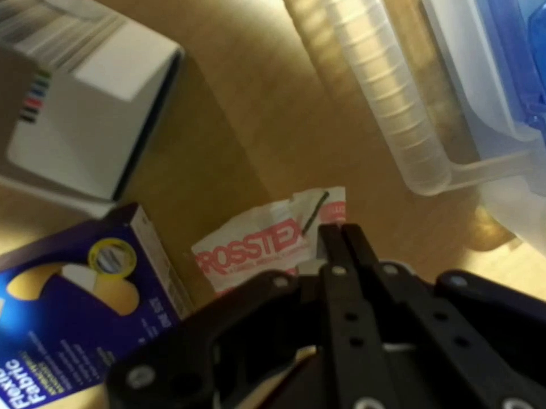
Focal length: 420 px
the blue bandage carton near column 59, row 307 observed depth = 18.0 centimeters
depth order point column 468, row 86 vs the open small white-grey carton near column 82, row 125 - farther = Point column 468, row 86
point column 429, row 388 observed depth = 8.5 centimeters
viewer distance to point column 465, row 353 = 8.6 centimeters
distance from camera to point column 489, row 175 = 18.0 centimeters
